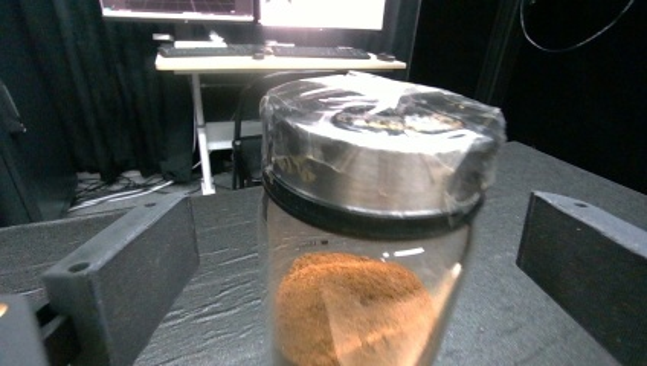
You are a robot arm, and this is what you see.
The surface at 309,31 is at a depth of 1.804 metres.
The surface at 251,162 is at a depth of 1.195 metres.
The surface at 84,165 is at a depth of 1.790 metres.
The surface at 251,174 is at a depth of 1.149 metres.
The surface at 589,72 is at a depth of 0.969 metres.
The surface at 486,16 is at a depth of 1.095 metres.
